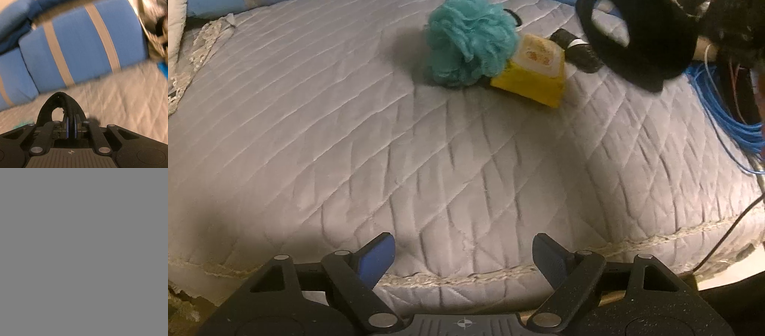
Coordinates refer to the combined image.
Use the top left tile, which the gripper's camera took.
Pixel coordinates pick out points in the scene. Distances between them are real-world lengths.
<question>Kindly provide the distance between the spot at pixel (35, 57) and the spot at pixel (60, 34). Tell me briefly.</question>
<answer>Best guess: 16 cm.</answer>
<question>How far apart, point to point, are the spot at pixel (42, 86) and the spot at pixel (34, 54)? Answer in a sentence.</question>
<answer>It comes to 17 cm.</answer>
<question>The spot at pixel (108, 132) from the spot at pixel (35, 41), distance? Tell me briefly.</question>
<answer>roughly 52 cm</answer>
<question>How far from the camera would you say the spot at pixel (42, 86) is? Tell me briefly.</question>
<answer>Looks like 57 cm.</answer>
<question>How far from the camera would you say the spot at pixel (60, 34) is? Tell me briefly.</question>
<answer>Approximately 46 cm.</answer>
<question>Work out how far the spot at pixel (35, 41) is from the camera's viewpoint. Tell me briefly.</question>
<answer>Approximately 48 cm.</answer>
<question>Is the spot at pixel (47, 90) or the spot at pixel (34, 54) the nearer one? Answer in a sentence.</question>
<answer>It's the spot at pixel (34, 54).</answer>
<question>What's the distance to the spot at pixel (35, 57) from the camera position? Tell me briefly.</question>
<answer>Estimated at 50 cm.</answer>
